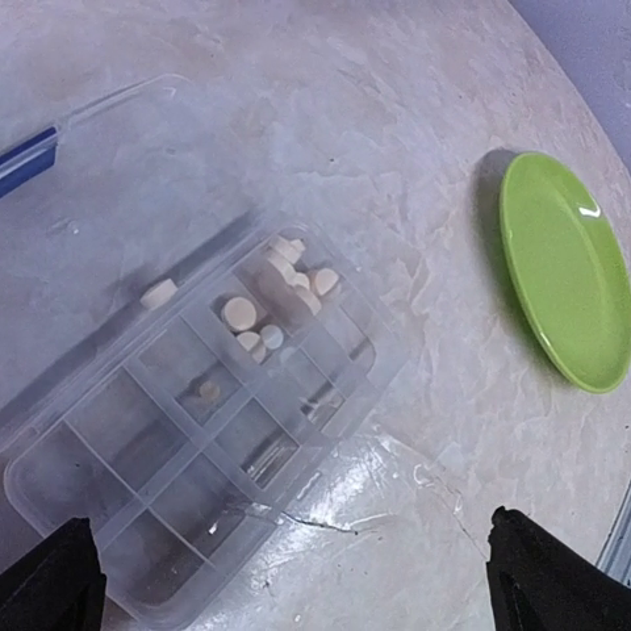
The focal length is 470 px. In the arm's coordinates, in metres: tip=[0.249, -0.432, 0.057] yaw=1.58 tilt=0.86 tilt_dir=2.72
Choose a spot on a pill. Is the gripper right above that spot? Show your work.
Pill: at (238, 312)
Where the gripper would land: (225, 519)
Offset right in the image ~ 0.004 m
Offset up in the image ~ 0.069 m
Image right, in the arm's axes = (cos(yaw), sin(yaw)) = (cos(1.58), sin(1.58)) = (-0.009, 1.000)
Image up, in the arm's axes = (-sin(yaw), cos(yaw)) = (-1.000, -0.009)
Move = offset right * image right + offset up * image up = 0.004 * (-0.009, 1.000) + 0.069 * (-1.000, -0.009) = (-0.069, 0.003) m
New position = tip + move = (0.249, -0.432) + (-0.069, 0.003) = (0.180, -0.429) m
Length of the move = sqrt((-0.069)**2 + 0.003**2) = 0.069 m
Lined up (within 0.02 m)? 0.069 >= 0.02, so no
